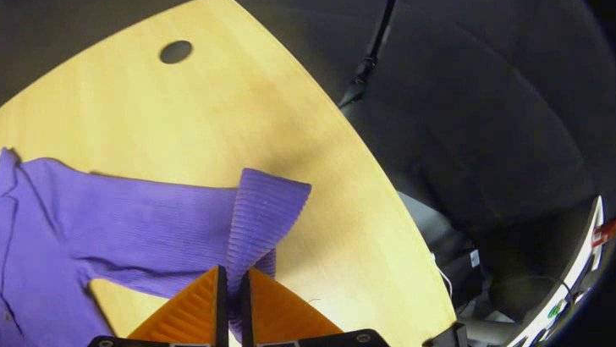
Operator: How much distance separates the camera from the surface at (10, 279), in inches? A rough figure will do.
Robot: I'd say 6in.
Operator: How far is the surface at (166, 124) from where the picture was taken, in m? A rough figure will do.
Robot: Somewhere near 0.28m.
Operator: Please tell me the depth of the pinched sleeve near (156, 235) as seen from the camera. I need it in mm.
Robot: I'd say 235mm.
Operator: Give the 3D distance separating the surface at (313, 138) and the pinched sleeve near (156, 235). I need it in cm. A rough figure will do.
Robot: About 20cm apart.
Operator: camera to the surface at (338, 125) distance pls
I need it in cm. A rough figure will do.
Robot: 31cm, roughly.
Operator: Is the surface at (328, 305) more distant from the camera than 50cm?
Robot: No
